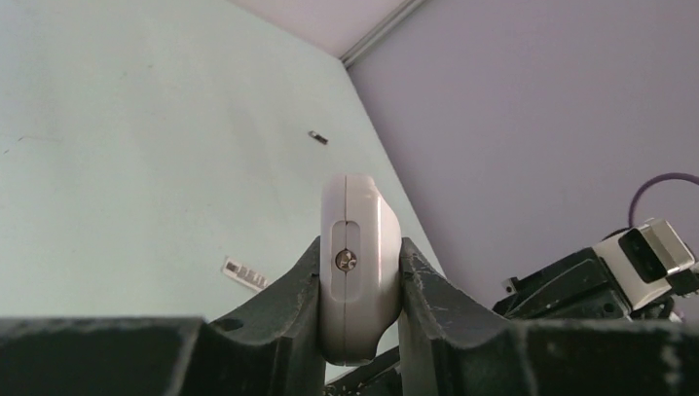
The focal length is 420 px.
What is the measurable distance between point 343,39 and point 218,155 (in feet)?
2.035

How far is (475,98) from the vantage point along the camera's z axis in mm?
938

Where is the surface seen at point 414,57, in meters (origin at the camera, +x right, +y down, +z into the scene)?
(0.162, -0.350, 1.035)

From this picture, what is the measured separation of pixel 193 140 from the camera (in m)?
0.554

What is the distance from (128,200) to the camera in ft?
1.453

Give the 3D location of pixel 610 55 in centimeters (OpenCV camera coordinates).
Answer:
(51.3, -27.9, 78.7)

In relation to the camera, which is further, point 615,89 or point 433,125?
point 433,125

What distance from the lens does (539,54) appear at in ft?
2.833

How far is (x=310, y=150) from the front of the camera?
0.761 m

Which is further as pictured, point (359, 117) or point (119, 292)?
point (359, 117)

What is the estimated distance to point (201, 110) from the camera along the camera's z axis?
596 millimetres

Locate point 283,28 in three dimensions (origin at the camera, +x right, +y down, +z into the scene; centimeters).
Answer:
(-14.8, -38.3, 95.0)

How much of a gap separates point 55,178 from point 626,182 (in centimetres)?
87.7

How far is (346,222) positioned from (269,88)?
700 millimetres

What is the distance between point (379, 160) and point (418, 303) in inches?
34.83

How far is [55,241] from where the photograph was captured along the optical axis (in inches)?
14.63

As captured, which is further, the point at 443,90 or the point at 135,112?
the point at 443,90

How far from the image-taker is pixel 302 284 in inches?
3.96

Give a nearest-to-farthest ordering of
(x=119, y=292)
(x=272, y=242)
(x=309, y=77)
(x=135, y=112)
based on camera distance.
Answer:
(x=119, y=292) → (x=135, y=112) → (x=272, y=242) → (x=309, y=77)

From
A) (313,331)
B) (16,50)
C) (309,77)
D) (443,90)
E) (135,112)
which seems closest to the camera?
(313,331)

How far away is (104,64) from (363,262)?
533 mm

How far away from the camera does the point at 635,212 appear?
75.2 cm
